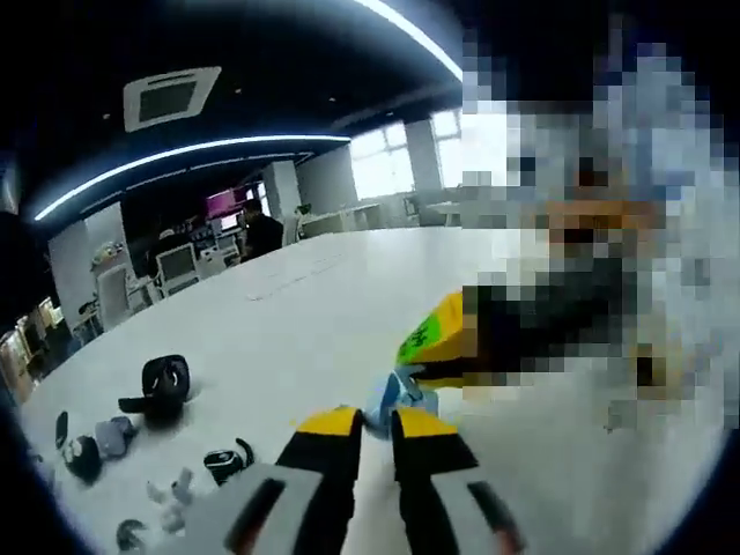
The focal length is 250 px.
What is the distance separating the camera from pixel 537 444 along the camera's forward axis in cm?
11.6

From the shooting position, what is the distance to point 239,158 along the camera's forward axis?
414.0 centimetres

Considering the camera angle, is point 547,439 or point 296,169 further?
point 296,169

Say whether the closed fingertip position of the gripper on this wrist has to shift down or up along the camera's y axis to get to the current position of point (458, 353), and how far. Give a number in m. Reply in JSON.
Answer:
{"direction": "up", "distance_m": 0.020}

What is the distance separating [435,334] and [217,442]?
205mm

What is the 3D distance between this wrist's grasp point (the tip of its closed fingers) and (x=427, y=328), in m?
0.044

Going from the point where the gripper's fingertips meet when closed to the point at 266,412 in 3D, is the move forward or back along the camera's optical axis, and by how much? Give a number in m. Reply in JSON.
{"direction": "forward", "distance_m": 0.066}

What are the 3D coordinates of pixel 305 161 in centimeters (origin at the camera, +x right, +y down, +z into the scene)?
(-185.6, -351.2, 567.5)

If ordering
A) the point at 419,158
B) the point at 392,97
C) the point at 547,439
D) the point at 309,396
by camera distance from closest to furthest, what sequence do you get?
the point at 547,439 → the point at 309,396 → the point at 392,97 → the point at 419,158

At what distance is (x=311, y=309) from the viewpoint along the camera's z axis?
392 mm

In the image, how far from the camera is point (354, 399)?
0.649 feet

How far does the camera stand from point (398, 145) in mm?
4343

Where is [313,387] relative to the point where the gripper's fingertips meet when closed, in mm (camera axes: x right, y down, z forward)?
(-57, 42, 94)

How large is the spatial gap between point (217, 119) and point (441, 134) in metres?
3.769

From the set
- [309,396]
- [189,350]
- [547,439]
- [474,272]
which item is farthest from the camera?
[474,272]

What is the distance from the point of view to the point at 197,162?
3.301 m

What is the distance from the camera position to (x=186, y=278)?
195.9cm

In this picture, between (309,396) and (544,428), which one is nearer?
(544,428)

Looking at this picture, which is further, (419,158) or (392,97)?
(419,158)

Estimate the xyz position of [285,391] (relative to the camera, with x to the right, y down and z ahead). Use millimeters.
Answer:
(-90, 98, 217)

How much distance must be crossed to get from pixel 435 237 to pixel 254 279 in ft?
1.854

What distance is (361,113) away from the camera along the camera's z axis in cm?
362.7

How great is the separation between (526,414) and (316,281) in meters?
0.468

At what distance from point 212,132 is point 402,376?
418.4 cm

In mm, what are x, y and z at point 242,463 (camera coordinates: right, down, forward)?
(-100, 128, 130)

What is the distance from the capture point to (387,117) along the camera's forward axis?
3947 mm

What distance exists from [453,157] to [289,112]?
2948 mm
